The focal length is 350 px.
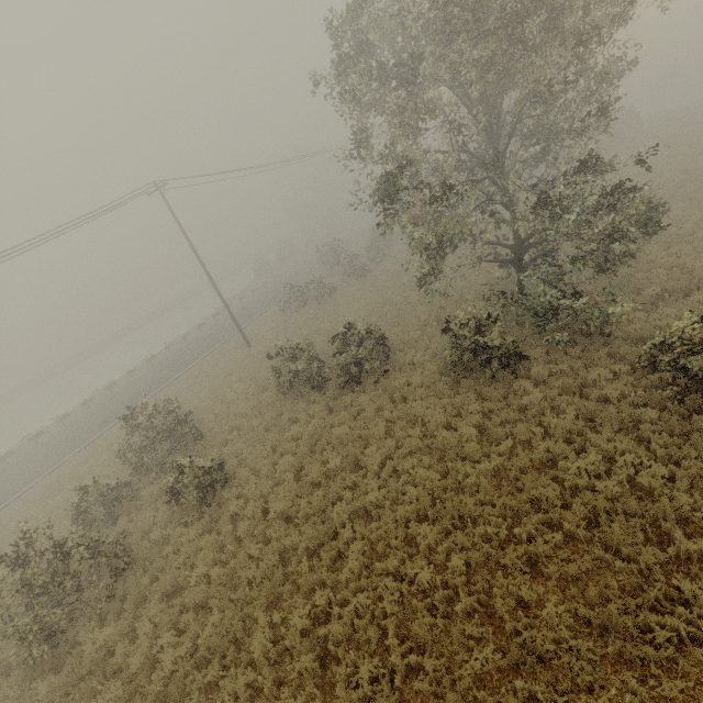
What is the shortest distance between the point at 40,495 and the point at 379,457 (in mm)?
19977

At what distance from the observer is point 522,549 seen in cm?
757

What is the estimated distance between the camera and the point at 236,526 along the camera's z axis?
12.1 metres

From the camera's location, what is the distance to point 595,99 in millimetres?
12836

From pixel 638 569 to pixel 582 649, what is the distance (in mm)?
2080

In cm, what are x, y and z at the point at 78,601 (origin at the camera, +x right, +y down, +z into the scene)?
(-913, 836, 1176)

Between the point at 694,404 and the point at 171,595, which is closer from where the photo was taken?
the point at 694,404

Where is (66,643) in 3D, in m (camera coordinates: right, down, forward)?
(-8.48, 8.67, 10.45)

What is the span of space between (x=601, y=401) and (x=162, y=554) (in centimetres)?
1512

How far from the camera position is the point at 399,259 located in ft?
102

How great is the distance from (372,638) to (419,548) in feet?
7.42

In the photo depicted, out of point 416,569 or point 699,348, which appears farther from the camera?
point 699,348

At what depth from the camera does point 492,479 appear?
937cm

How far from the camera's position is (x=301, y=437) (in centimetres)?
1476

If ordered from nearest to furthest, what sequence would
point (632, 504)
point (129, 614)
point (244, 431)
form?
point (632, 504)
point (129, 614)
point (244, 431)

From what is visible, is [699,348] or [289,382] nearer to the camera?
[699,348]

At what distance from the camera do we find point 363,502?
1040 cm

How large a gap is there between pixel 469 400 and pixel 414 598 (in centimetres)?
653

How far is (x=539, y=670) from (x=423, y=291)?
10.9 metres

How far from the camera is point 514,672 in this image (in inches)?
251

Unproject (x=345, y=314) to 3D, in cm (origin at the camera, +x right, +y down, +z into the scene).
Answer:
(-43, -260, 2486)

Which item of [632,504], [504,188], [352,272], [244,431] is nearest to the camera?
[632,504]
